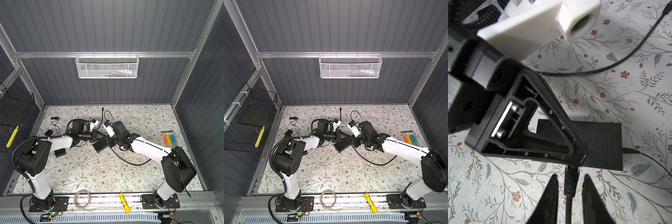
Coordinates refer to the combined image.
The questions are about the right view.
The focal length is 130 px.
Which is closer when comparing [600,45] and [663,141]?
[663,141]

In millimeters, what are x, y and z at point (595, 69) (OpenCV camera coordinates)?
(76, -84, 258)

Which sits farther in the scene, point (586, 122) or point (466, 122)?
point (586, 122)

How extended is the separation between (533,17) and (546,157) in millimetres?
98

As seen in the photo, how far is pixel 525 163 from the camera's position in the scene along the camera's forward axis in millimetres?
235

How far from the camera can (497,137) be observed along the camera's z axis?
94 mm

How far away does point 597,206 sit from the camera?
2.56 inches

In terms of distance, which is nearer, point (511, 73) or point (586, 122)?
point (511, 73)

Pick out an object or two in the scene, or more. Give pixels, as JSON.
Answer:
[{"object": "cable", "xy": [568, 205]}]

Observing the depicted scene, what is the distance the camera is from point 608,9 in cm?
29.9

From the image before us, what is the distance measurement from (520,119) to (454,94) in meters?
0.04

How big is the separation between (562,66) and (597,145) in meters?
0.18

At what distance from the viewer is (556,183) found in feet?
0.27

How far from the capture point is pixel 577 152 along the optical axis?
4.11 inches

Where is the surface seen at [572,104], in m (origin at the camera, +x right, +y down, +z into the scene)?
(0.025, -0.015, 0.248)

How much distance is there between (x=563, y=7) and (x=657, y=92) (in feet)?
0.72

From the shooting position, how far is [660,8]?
0.867 feet

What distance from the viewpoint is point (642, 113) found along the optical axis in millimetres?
210
